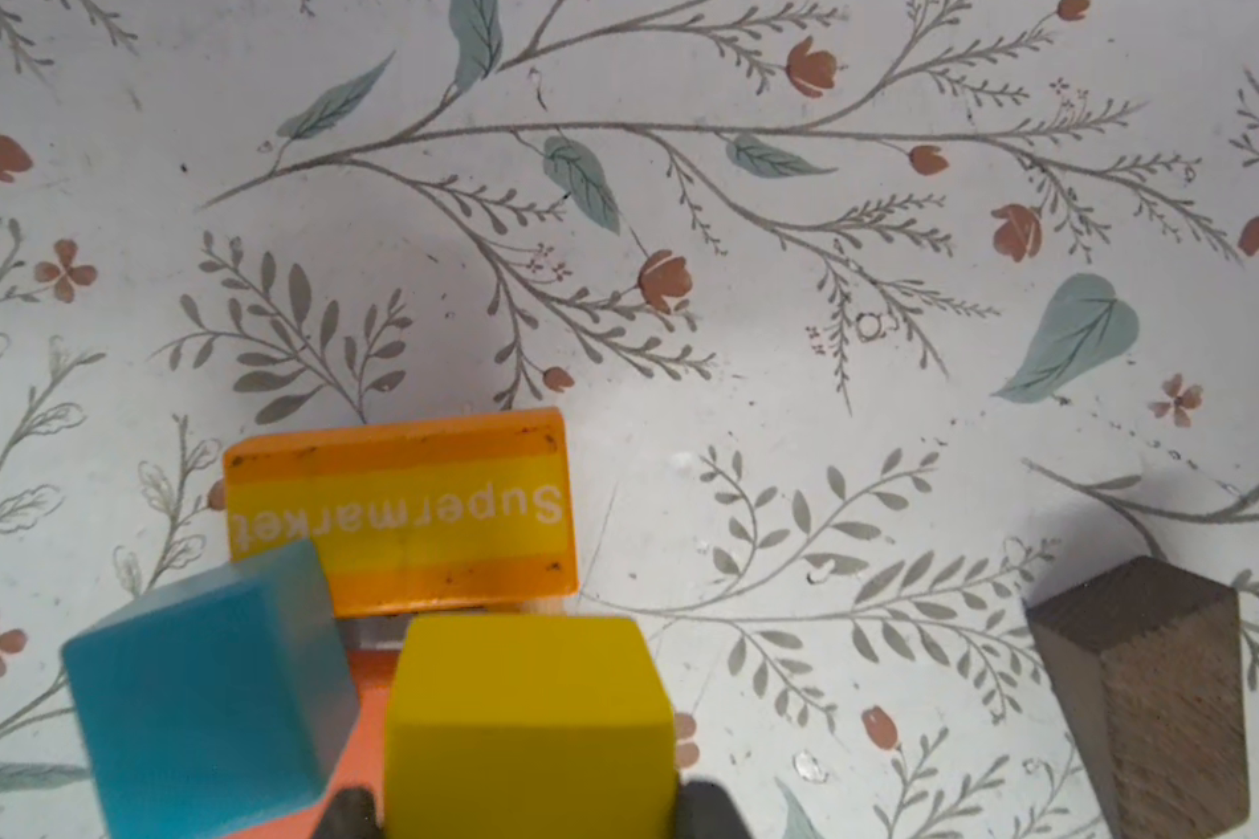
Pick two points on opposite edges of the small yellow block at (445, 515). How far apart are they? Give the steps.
Real size ~ 5.7 cm
Edges: (230, 536), (570, 503)
Size in pixels = sqrt((570 - 230)**2 + (536 - 503)**2) = 342 px
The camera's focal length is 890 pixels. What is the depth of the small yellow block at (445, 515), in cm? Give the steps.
Distance = focal length * real size / size in pixels = 890 * 5.7 / 342 = 14.8 cm
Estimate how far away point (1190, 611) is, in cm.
16.9
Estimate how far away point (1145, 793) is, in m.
0.185
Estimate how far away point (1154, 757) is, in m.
0.181
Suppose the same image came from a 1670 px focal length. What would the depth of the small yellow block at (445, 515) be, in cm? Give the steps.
Distance = focal length * real size / size in pixels = 1670 * 5.7 / 342 = 27.8 cm
